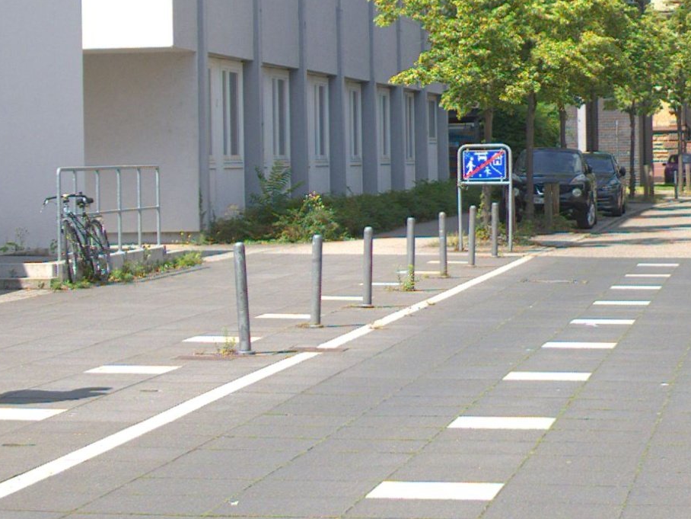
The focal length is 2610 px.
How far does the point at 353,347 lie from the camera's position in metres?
19.8

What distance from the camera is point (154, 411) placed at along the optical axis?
14849 mm

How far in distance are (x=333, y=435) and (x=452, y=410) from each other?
4.94ft

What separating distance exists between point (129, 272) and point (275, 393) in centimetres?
1327

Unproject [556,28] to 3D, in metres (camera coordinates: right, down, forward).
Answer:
(3.91, -4.25, 48.14)

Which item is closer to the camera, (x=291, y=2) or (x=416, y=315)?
(x=416, y=315)

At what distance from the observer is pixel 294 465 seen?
12.4m

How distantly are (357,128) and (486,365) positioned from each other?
1504 inches

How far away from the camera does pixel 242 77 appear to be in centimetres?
4507

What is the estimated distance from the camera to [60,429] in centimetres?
1400

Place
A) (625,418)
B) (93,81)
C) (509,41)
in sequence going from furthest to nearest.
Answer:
(509,41), (93,81), (625,418)

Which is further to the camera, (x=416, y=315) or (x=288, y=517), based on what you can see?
(x=416, y=315)

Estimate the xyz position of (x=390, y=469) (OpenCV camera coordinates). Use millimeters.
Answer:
(210, 976, 12219)

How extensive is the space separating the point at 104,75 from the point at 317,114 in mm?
15564

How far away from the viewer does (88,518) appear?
10.6 m

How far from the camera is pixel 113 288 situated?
88.6ft

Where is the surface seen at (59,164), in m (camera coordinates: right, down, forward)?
(-3.72, -1.23, 34.12)

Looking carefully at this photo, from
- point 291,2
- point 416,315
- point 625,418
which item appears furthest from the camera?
point 291,2

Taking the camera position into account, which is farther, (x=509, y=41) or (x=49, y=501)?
(x=509, y=41)

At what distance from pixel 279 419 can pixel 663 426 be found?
2.13 m

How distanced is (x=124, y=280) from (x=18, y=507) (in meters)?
17.6

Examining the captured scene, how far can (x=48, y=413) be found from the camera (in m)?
14.7

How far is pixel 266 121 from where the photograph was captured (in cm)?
4705
